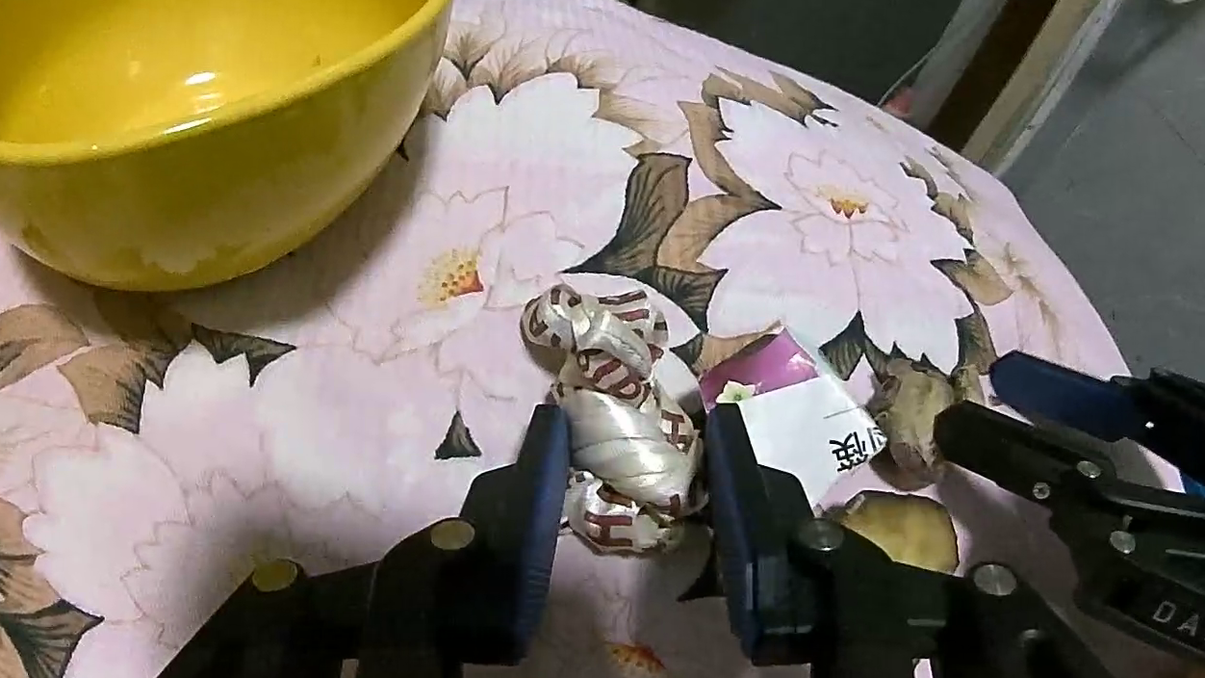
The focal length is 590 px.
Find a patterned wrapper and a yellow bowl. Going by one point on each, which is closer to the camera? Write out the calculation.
Patterned wrapper: pixel (634, 486), depth ≈ 10.8 cm
Yellow bowl: pixel (174, 91), depth ≈ 14.2 cm
Comparison: 10.8 < 14.2
Closer to the camera: patterned wrapper
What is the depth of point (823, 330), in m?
0.16
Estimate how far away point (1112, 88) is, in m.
0.66
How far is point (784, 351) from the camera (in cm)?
12.6
